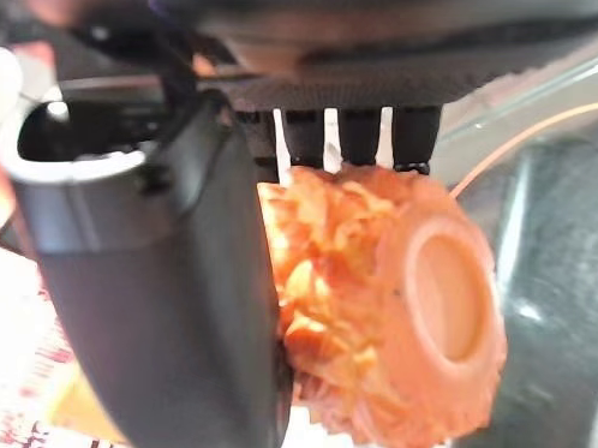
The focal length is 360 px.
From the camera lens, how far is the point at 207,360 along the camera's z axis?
0.211ft

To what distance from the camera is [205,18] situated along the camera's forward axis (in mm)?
47

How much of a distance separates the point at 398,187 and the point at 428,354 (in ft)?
0.14

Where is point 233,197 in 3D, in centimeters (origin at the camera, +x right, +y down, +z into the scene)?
(-1.1, -0.4, 6.1)

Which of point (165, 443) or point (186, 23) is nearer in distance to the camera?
point (186, 23)

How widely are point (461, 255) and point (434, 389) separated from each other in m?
0.04

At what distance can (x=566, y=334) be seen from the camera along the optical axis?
0.20 meters

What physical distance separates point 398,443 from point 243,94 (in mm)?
89

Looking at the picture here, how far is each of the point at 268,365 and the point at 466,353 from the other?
0.05 metres

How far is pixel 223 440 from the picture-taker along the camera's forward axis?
0.08 m

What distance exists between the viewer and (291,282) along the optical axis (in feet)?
0.31

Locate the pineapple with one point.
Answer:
(383, 320)

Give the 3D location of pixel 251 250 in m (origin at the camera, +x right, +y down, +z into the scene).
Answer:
(-0.009, 0.005, 0.067)

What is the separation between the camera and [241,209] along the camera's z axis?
64 millimetres

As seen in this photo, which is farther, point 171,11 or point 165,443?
point 165,443

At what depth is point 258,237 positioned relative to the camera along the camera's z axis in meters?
0.07

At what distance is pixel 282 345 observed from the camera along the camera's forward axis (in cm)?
8.9
